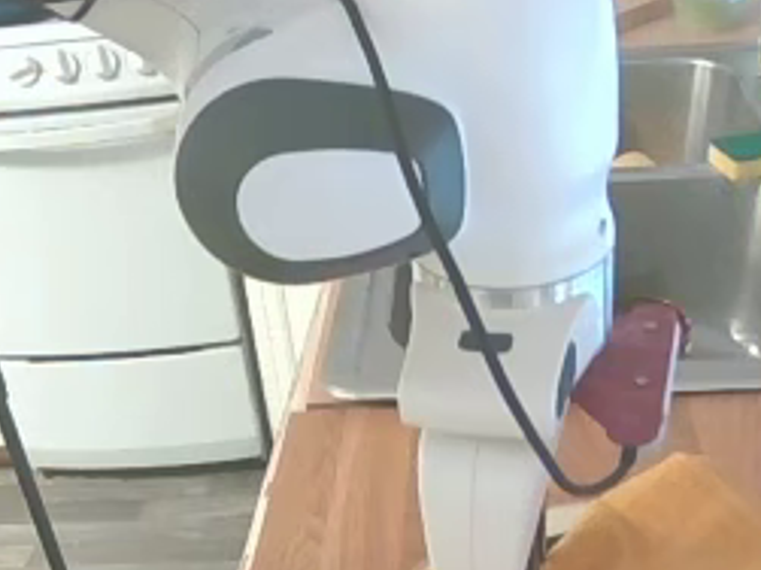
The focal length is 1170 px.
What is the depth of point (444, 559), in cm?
49.1
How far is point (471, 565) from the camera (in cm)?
48.8
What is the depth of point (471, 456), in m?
0.470
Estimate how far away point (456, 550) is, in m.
0.487
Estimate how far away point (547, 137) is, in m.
0.438
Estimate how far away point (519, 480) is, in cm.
46.4
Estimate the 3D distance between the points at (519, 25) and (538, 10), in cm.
0.8
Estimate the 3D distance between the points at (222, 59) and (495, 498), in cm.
20.1
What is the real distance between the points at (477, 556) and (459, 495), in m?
0.029
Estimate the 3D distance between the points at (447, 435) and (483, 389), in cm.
2.8
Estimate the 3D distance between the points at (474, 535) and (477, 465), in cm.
3.1
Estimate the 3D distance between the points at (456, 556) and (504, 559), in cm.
2.1
